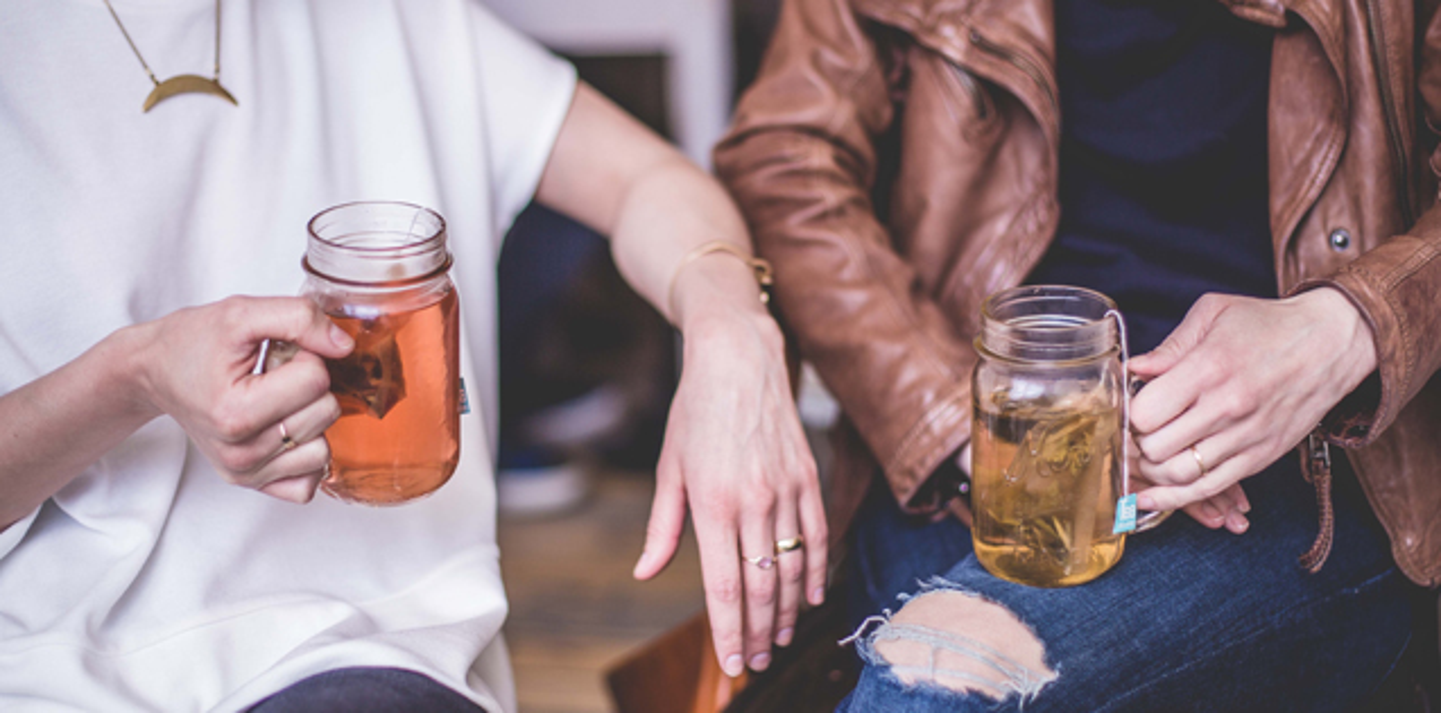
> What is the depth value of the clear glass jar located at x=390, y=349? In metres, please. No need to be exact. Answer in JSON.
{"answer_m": 0.58}
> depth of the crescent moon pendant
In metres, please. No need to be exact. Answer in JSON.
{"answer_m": 0.68}
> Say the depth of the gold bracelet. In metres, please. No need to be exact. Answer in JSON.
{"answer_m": 0.77}
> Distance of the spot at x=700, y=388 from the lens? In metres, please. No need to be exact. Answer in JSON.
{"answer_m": 0.68}
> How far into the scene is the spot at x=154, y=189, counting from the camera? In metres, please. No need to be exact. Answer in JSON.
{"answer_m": 0.67}
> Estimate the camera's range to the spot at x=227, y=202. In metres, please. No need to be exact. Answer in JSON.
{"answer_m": 0.69}
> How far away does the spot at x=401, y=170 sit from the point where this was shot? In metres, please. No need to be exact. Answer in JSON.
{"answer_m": 0.75}
